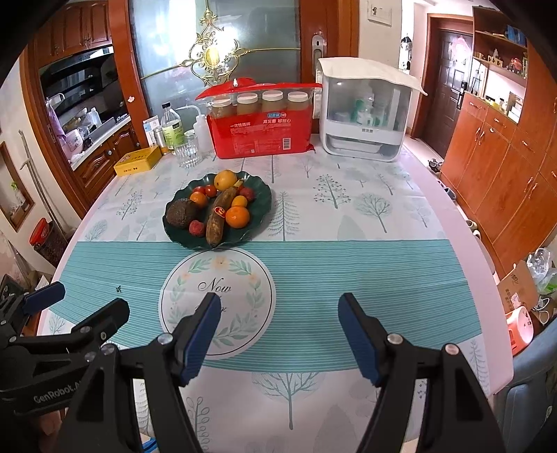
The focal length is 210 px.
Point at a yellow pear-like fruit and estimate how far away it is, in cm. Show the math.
Location: (225, 179)
Edges: (214, 185), (235, 174)
Size in pixels = sqrt((235 - 214)^2 + (185 - 174)^2) = 24 px
True size ≈ 5.4 cm
Depth = focal length * true size / size in pixels = 210 * 5.4 / 24 = 47.2 cm
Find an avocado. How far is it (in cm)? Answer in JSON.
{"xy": [181, 213], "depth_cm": 37.7}
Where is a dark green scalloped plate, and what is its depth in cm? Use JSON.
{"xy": [259, 212], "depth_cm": 42.0}
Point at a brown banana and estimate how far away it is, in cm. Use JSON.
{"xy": [219, 217], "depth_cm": 38.6}
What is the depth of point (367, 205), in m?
0.447
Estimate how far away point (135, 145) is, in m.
1.527
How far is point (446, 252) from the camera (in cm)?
35.3
